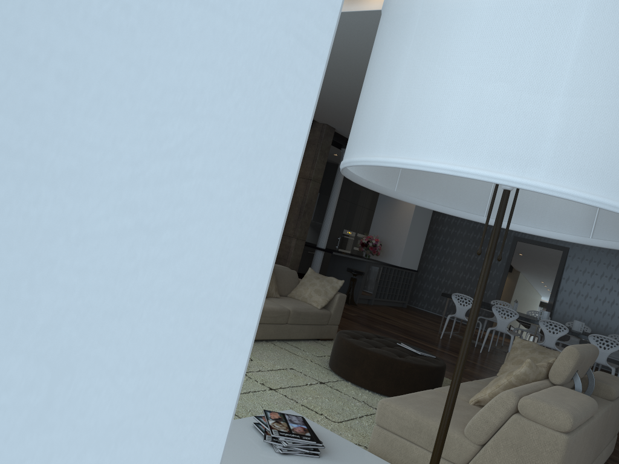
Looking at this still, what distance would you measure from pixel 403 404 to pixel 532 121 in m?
2.59

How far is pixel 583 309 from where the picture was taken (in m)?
11.4

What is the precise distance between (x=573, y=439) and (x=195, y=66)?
297 centimetres

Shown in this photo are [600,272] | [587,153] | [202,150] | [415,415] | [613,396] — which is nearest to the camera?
[202,150]

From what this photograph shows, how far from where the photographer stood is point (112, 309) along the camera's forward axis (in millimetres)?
213

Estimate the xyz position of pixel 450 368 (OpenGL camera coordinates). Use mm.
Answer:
(1749, -1696, -6671)

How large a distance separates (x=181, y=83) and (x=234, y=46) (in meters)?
0.03

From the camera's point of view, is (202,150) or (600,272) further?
(600,272)

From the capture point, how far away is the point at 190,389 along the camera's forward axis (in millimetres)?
255

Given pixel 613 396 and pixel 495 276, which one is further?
pixel 495 276

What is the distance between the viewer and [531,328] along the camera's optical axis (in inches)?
399

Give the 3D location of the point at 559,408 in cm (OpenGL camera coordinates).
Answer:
(122, -86, -261)

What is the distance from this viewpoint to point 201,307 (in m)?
0.25

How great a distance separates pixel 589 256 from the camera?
1144cm

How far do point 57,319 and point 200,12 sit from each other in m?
0.13

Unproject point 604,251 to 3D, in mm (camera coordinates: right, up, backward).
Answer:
(6207, -414, -11291)

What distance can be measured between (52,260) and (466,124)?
737 millimetres

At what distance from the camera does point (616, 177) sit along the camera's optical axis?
2.53 feet

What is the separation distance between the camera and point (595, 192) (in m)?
0.77

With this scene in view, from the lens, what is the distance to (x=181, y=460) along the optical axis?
26cm

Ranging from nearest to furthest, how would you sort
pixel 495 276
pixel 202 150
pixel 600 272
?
pixel 202 150 < pixel 600 272 < pixel 495 276

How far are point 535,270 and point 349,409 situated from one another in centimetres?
935

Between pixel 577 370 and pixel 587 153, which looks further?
pixel 577 370
